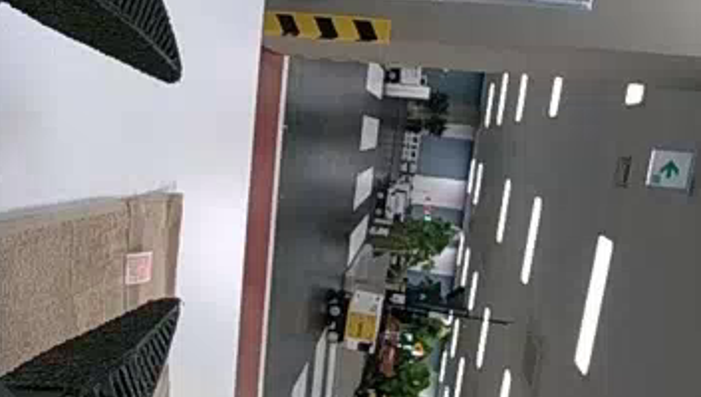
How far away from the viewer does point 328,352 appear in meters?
6.025

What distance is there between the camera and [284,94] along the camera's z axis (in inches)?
122.01

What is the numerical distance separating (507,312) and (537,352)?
6.168 ft

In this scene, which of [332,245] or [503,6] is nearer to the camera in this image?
[503,6]

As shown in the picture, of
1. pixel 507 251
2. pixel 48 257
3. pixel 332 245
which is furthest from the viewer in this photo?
pixel 507 251

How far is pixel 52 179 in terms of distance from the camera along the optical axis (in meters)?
0.281

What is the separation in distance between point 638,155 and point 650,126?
25.6 cm

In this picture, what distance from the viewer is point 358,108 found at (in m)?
6.119

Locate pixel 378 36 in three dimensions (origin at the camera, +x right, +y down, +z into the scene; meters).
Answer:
(0.130, -0.757, 1.990)

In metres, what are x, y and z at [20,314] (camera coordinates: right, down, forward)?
(-0.200, 0.070, 0.260)

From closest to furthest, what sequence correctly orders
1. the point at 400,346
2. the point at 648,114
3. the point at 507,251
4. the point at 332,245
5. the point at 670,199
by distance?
1. the point at 670,199
2. the point at 648,114
3. the point at 332,245
4. the point at 507,251
5. the point at 400,346

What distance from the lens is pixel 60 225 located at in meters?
0.285

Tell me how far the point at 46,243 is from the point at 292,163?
10.670 ft

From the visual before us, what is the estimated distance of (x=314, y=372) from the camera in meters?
5.334

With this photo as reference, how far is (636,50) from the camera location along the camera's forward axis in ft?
5.783

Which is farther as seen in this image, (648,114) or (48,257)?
(648,114)

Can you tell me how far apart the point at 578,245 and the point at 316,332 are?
3.118 metres

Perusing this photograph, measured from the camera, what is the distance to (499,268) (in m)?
8.474

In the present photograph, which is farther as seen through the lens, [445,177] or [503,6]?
[445,177]

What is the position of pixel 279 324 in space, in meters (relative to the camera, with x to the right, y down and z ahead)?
(-0.607, 1.072, 3.677)

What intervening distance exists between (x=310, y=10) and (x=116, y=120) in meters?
1.856

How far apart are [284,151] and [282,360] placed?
196.2 centimetres

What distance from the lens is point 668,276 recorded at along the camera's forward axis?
2830 mm
